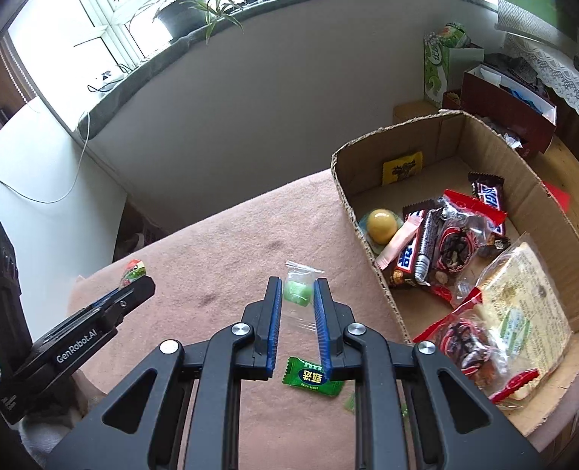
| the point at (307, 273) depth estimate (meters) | 0.131 |
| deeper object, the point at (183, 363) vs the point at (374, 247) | point at (374, 247) |
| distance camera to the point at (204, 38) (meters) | 0.373 |
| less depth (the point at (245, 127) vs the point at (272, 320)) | point at (272, 320) |
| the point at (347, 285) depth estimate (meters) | 0.194 |
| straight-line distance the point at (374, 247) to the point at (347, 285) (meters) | 0.040 |
